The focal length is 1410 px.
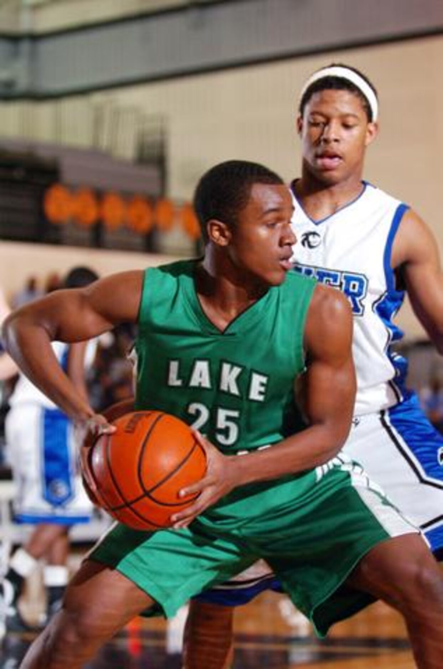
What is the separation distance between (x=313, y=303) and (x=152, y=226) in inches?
575

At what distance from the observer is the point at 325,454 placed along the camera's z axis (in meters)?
3.53

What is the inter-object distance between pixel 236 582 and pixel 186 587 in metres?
0.34

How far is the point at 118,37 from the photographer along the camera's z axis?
679 inches

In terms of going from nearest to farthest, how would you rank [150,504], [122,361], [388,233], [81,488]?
[150,504], [388,233], [81,488], [122,361]

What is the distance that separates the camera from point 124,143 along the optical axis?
1944 cm

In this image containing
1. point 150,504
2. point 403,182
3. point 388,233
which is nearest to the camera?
point 150,504

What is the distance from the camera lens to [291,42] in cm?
1504

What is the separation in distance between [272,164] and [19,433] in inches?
433

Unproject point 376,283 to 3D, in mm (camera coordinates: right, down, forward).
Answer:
(455, -150, 4125)

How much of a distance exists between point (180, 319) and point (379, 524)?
723 mm

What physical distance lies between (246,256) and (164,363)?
36cm

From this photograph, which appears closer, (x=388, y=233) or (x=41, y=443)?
(x=388, y=233)

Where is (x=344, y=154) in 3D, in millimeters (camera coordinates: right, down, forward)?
(365, -532, 4164)

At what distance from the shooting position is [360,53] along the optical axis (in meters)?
17.0

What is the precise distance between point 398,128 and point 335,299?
14553 millimetres

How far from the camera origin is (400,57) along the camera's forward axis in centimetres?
1723

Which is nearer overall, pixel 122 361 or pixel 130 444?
pixel 130 444

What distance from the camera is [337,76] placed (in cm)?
424

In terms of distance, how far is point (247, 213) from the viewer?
139 inches

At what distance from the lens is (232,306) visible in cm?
363

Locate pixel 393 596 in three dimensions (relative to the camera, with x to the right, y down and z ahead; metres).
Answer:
(0.43, 0.65, 3.48)

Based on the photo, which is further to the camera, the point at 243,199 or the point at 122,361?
the point at 122,361
